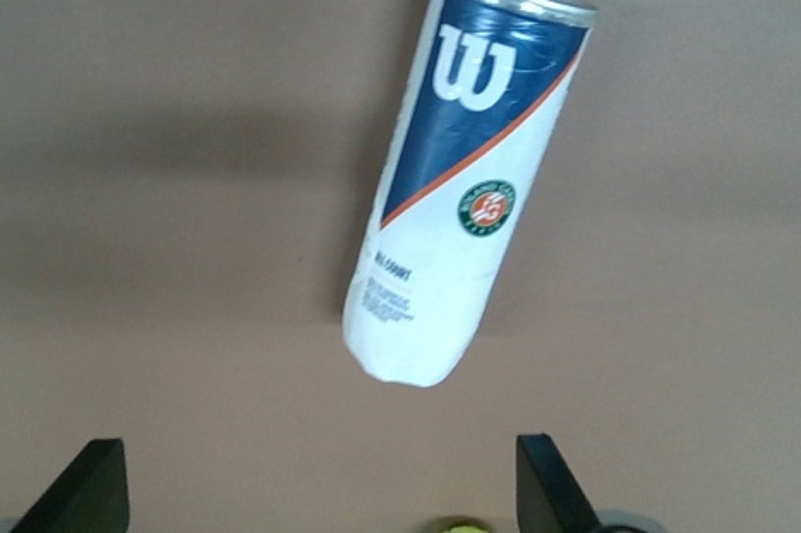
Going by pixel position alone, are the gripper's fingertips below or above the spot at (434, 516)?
Above.

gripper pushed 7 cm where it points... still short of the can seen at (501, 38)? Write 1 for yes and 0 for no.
1

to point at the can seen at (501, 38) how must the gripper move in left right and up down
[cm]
6.9 cm to the right / 11.6 cm up.

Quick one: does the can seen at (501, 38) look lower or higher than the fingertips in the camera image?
Higher.

